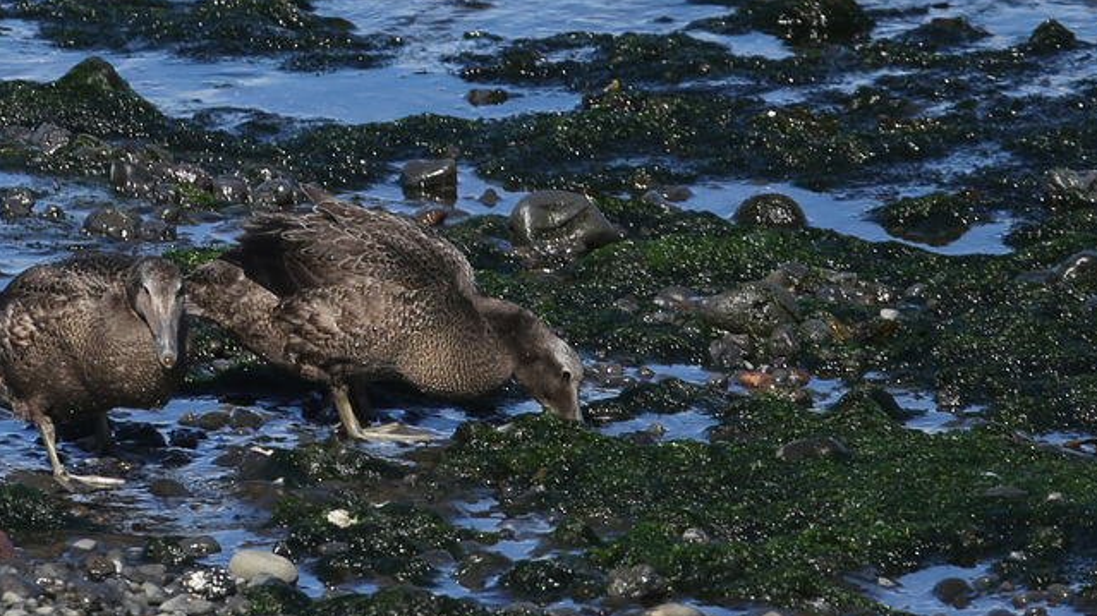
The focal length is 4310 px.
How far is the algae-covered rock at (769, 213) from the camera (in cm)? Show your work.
Opposite edges: (732, 216), (807, 220)
True size ≈ 39.0 cm
Size in the image = √((807 − 732)² + (220 − 216)²) = 75 px
Depth = focal length × true size ÷ size in the image = 4310 × 39.0 ÷ 75 = 2241.2 cm
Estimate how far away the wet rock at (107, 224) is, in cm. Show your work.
Opposite edges: (83, 221), (138, 234)
True size ≈ 28.9 cm
Size in the image = √((138 − 83)² + (234 − 221)²) = 57 px
Depth = focal length × true size ÷ size in the image = 4310 × 28.9 ÷ 57 = 2185.2 cm
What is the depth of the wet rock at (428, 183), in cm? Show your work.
Opposite edges: (398, 180), (458, 180)
True size ≈ 32.4 cm
Size in the image = 458 − 398 = 60 px
Depth = focal length × true size ÷ size in the image = 4310 × 32.4 ÷ 60 = 2327.4 cm
